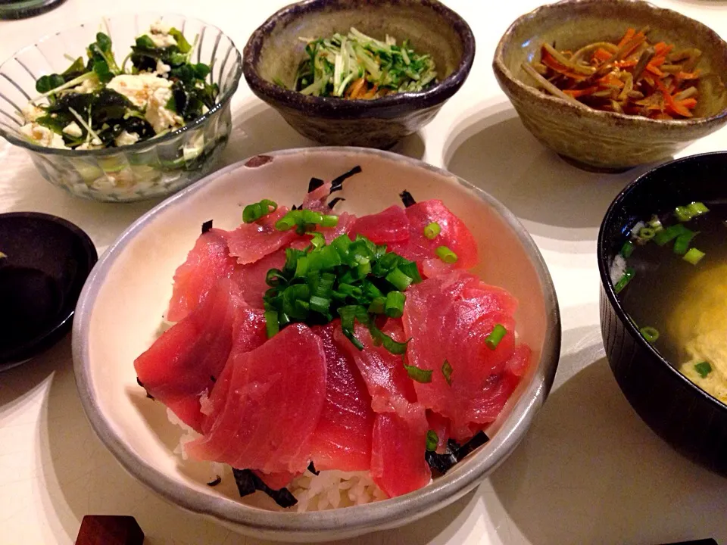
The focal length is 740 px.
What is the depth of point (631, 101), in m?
0.34
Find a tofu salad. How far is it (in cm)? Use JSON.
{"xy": [121, 94], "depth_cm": 34.1}
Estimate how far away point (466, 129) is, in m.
0.38
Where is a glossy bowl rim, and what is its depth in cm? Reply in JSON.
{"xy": [349, 514], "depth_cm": 21.4}
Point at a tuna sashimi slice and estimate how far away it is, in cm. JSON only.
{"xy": [463, 347], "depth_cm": 25.2}
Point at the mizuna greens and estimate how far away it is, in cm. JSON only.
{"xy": [362, 66], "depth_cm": 37.1}
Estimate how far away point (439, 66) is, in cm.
37.2
